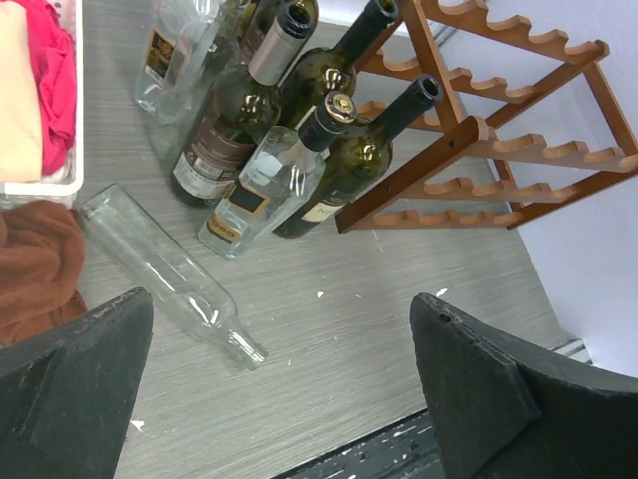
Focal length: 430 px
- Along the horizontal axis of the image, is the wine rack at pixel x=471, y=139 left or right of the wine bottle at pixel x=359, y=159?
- Right.
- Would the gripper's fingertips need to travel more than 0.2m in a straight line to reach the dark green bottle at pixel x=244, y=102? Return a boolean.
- True
